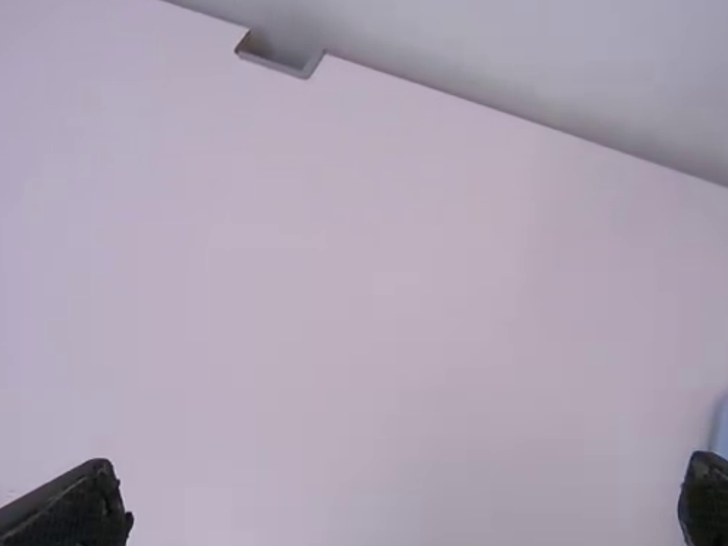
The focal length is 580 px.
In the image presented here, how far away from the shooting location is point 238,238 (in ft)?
1.219

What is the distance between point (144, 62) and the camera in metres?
0.444

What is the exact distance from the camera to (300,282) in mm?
357

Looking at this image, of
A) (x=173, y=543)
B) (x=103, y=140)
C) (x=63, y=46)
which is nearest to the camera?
(x=173, y=543)

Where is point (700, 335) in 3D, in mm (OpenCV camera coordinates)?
(206, 38, 338)

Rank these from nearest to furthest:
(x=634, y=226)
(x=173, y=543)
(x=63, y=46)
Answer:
(x=173, y=543), (x=634, y=226), (x=63, y=46)

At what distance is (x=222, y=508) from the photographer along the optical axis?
0.976ft

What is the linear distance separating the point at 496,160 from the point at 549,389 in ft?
0.542

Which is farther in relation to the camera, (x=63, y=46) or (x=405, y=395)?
(x=63, y=46)

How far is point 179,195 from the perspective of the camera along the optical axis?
15.24 inches

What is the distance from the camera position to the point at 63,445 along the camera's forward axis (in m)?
0.314

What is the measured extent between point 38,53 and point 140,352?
267mm

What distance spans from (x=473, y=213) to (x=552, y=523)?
0.633ft

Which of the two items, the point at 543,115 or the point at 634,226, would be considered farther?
the point at 543,115

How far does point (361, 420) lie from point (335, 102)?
234 millimetres

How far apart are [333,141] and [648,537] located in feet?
1.015

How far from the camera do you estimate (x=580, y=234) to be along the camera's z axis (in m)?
0.372

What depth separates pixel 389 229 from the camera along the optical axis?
0.374 meters

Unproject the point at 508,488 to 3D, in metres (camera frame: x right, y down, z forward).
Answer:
(0.077, 0.114, 0.300)

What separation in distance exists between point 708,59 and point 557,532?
0.967 ft

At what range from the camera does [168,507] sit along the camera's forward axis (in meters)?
0.298

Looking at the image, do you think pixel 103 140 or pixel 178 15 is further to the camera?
pixel 178 15

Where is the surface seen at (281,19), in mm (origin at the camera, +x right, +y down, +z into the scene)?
(-66, -204, 469)
